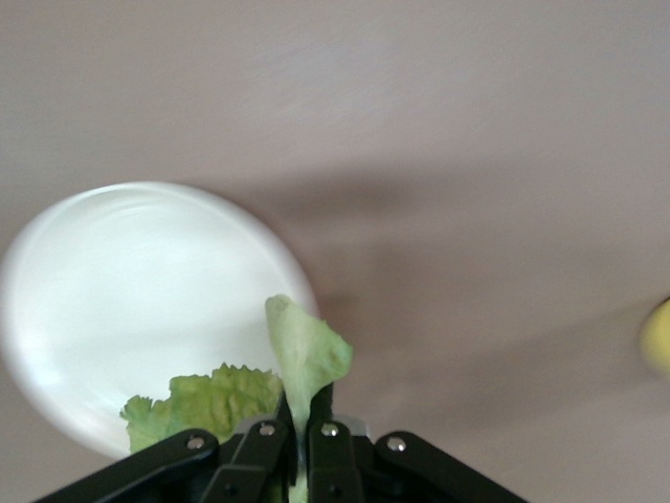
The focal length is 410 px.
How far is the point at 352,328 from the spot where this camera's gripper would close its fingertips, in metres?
0.12

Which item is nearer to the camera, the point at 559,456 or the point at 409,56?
the point at 409,56

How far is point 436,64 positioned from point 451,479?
21.5cm

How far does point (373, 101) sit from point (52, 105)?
0.20 meters

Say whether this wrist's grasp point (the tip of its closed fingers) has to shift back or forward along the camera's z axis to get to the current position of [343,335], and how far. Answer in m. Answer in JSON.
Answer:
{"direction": "forward", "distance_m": 0.118}

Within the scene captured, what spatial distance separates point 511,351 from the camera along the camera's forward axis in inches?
11.13

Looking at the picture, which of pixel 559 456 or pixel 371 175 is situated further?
pixel 559 456

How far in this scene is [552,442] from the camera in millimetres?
303

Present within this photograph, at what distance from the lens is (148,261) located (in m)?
0.27

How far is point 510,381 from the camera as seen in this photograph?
28.9 centimetres

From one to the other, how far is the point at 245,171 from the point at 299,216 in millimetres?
44

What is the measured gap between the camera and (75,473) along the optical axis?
323 millimetres

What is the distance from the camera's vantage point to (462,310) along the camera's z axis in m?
0.28

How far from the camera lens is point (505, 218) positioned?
0.26 m

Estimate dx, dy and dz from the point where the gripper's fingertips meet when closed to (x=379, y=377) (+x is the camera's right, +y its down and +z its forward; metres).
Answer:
(0.041, 0.030, 0.127)

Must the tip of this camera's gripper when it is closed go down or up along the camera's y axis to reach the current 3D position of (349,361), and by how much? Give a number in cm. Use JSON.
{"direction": "up", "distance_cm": 1.9}

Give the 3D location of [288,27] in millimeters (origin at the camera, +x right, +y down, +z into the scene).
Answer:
(-28, -129, 230)

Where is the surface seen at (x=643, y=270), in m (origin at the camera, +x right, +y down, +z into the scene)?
(0.202, 0.012, 0.265)

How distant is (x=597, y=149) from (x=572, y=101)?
0.03 m

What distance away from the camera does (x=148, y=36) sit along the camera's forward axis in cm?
23.3

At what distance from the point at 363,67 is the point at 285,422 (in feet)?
0.65

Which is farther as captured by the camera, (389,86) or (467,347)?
(467,347)

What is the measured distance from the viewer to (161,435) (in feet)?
0.52

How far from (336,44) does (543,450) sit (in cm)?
32.1

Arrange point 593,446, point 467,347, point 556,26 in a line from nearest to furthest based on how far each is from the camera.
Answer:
point 556,26 → point 467,347 → point 593,446

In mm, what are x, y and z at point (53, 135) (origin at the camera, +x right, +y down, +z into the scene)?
(-177, -73, 250)

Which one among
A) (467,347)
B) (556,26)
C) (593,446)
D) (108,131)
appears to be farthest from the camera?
(593,446)
